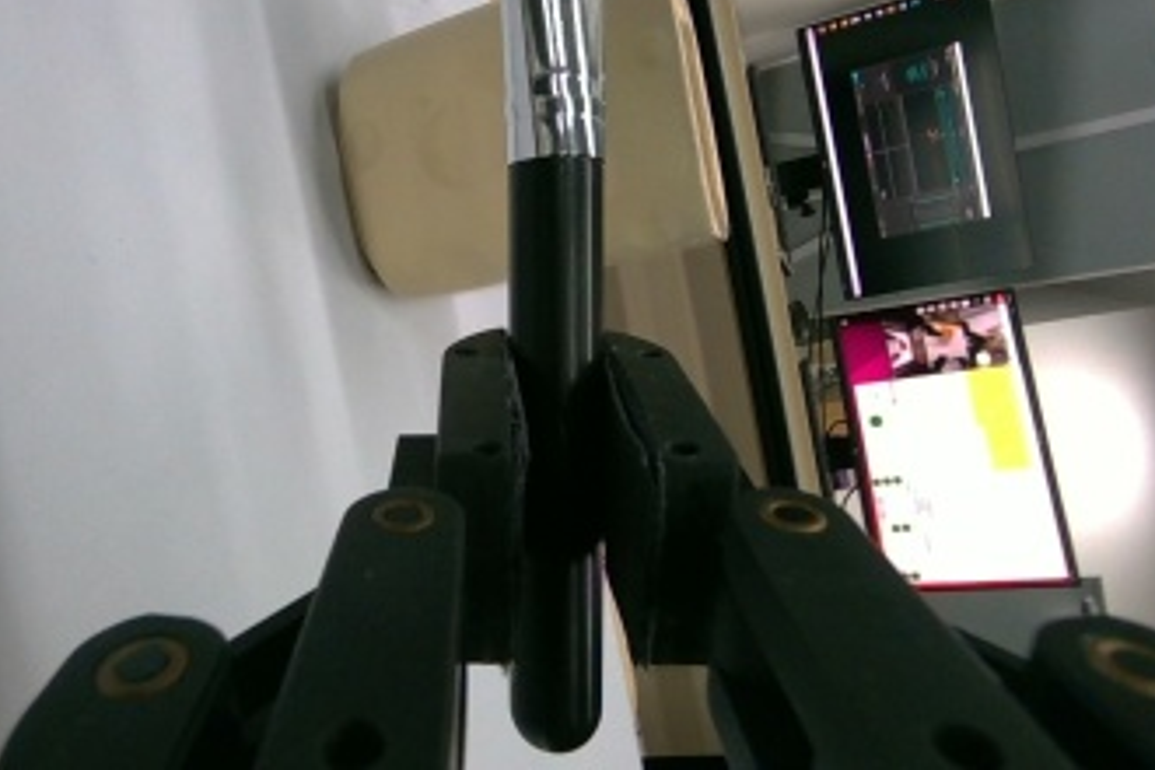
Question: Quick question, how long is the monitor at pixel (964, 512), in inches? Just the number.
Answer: 23.0

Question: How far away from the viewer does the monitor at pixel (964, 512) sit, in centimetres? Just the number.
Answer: 151.6

